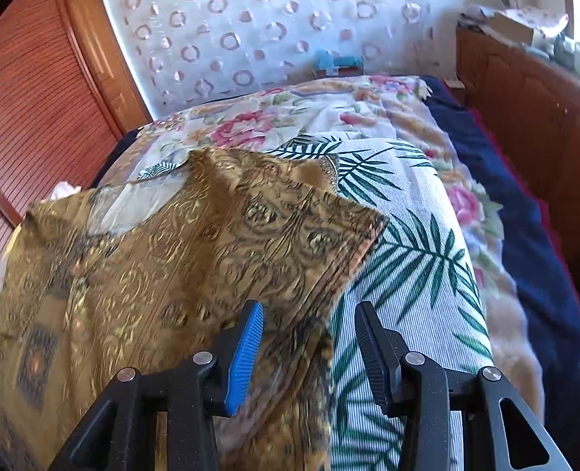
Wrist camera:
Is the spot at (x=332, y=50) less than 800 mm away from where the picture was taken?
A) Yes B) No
B

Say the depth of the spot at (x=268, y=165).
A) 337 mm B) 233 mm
B

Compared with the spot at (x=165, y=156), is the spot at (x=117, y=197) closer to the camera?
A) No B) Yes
B

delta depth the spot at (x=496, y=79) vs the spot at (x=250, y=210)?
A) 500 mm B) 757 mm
B

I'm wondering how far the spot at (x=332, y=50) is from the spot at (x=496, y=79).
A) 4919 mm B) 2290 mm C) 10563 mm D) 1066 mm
D

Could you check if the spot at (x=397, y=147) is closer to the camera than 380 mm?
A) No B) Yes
B

